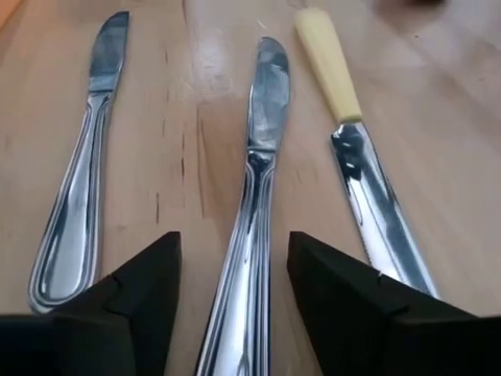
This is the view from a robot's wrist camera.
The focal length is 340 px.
Q1. Measuring sideways from the blade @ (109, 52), which edge of the frame, left or right, could a ruler reach in the shortest distance?
A1. Left.

Q2. Does the blade lie within pixel columns 0 to width / 2?
A2. Yes.

